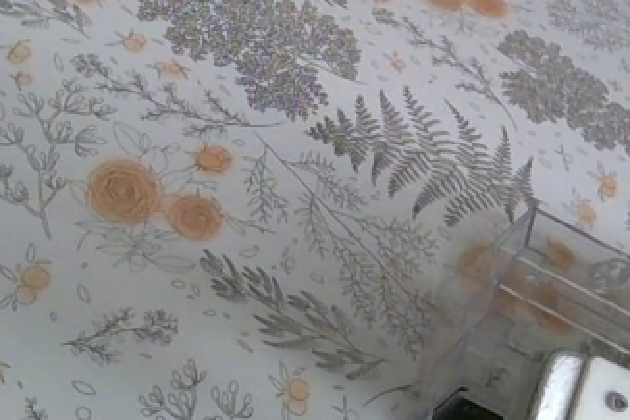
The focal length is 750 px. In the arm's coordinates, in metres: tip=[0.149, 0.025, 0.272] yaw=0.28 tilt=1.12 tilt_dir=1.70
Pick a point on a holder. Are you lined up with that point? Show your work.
Holder: pixel (611, 318)
Going straight down, the gripper lands: below the image
Offset right in the image: about 0.288 m
Offset up in the image: about 0.142 m
Image right, in the arm's axes = (cos(yaw), sin(yaw)) = (cos(0.28), sin(0.28)) = (0.961, 0.276)
Image up, in the arm's axes = (-sin(yaw), cos(yaw)) = (-0.276, 0.961)
Move = offset right * image right + offset up * image up = 0.288 * (0.961, 0.276) + 0.142 * (-0.276, 0.961) = (0.238, 0.216) m
Goal = tip + move = (0.149, 0.025) + (0.238, 0.216) = (0.387, 0.241) m
Distance to move = sqrt(0.238^2 + 0.216^2) = 0.321 m
Lined up (within 0.02 m)? 0.321 >= 0.02, so no
